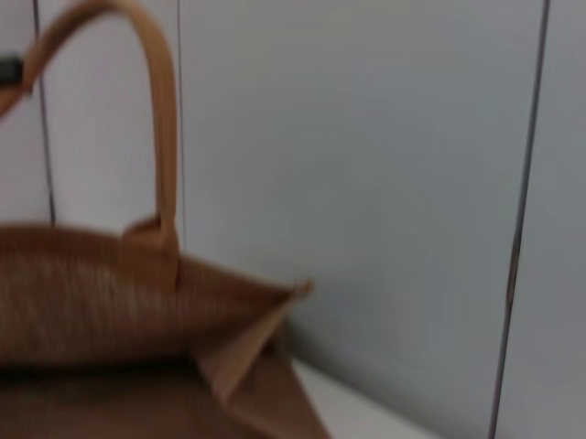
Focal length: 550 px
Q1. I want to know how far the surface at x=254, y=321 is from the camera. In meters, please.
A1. approx. 0.413 m

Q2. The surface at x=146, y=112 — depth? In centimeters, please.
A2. approx. 67.5 cm

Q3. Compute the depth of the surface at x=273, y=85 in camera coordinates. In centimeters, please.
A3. approx. 50.7 cm

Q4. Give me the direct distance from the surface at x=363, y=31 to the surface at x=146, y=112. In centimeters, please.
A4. approx. 34.3 cm

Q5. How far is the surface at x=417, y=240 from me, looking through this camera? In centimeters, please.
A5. approx. 42.2 cm

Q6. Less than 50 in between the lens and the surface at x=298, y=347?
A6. yes

